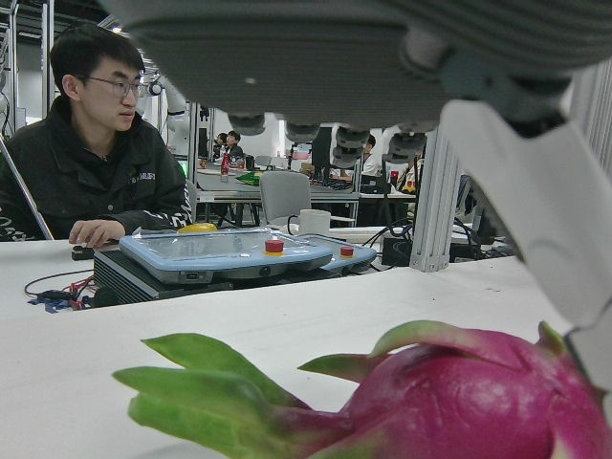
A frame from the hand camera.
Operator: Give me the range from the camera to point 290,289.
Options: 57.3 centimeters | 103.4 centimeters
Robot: 57.3 centimeters
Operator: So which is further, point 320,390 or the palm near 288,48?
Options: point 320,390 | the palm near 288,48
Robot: point 320,390
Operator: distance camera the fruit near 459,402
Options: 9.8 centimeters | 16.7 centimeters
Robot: 16.7 centimeters
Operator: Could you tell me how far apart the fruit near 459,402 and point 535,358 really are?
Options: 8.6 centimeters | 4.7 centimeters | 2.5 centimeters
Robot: 4.7 centimeters
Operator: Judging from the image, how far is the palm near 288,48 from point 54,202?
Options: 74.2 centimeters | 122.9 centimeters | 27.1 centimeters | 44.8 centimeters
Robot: 122.9 centimeters
